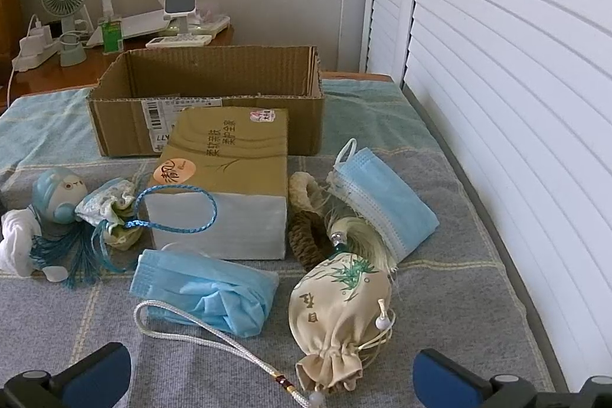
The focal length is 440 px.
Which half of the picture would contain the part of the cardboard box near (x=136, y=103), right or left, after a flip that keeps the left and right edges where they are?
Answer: Left
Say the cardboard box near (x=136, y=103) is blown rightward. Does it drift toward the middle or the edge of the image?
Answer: The middle
